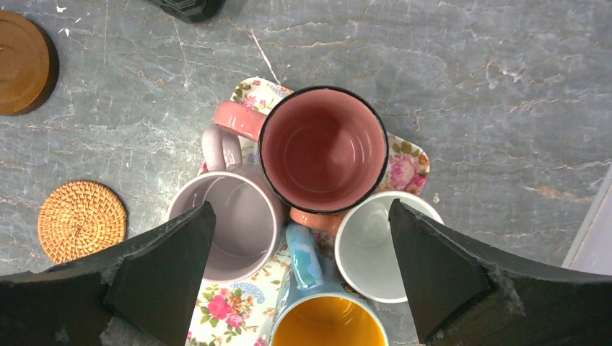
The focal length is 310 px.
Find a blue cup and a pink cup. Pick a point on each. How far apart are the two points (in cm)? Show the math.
Blue cup: at (324, 316), depth ≈ 31.6 cm
Pink cup: at (320, 135), depth ≈ 31.9 cm
Gap across the image ≈ 18.5 cm
Depth gap = 31.9 - 31.6 = 0.3 cm
Distance = sqrt(gap across the image^2 + depth gap^2) = sqrt(18.5^2 + 0.3^2) = 18.5 cm
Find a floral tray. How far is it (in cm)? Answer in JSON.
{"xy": [234, 310], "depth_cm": 33.4}
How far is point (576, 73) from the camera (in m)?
0.319
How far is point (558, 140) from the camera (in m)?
0.322
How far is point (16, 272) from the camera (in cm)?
34.6
